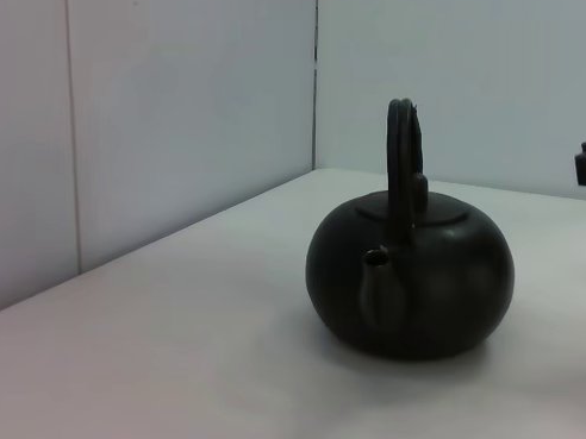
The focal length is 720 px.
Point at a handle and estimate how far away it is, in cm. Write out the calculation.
Pixel: (405, 138)
Opposite edges: (403, 242), (405, 99)
Size in the image = sqrt((405 - 403)^2 + (242 - 99)^2) = 143 px
Physical size ≈ 8.5 cm
Depth = focal length * physical size / size in the image = 720 * 8.5 / 143 = 42.8 cm
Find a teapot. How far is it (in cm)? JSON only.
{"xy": [410, 275], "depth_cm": 41.0}
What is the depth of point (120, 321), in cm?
50.4
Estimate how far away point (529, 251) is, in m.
0.652
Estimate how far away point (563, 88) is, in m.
0.818
